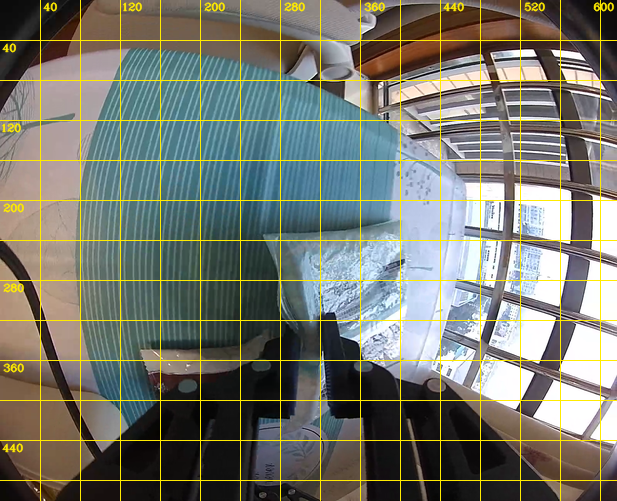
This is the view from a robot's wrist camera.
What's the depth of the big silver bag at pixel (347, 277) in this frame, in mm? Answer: 144
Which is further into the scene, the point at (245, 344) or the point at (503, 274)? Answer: point at (503, 274)
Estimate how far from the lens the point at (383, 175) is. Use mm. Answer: 178
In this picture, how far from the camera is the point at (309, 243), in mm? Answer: 127
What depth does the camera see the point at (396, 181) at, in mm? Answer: 188
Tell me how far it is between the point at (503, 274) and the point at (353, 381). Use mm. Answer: 440
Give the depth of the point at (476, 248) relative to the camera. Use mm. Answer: 391
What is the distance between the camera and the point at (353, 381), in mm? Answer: 73
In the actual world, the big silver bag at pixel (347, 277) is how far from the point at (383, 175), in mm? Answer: 94
